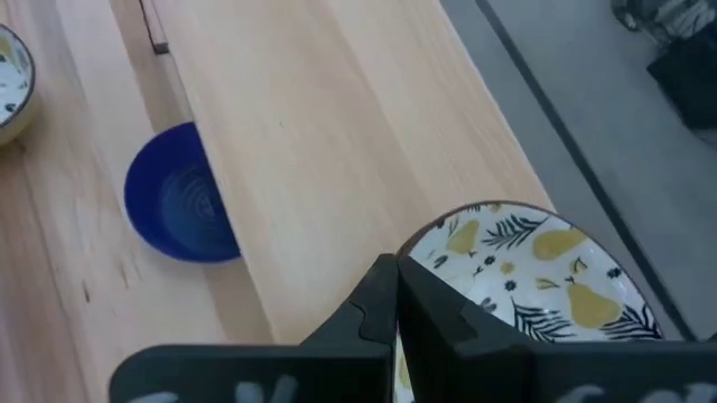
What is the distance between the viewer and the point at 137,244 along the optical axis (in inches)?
11.51

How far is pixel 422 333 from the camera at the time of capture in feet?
0.248

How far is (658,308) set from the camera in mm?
1430

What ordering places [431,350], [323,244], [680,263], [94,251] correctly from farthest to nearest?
[680,263] > [94,251] > [323,244] > [431,350]

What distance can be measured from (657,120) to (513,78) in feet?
2.693

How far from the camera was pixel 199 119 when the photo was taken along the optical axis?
7.31 inches

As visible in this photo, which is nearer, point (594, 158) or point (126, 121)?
point (126, 121)

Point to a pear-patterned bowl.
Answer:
(538, 263)

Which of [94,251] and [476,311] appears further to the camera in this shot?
[94,251]

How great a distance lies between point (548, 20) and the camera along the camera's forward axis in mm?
1835

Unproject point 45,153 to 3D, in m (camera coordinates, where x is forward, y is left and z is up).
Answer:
(0.295, 0.257, 0.040)

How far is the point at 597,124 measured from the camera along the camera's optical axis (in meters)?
1.675

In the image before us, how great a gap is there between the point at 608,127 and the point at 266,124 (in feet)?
6.401

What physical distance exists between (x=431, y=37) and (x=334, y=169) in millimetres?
130

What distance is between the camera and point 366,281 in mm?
86

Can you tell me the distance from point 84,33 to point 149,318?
272mm

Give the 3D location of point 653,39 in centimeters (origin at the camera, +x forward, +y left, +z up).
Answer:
(204.7, -166.5, 92.8)

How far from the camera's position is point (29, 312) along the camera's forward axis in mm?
257
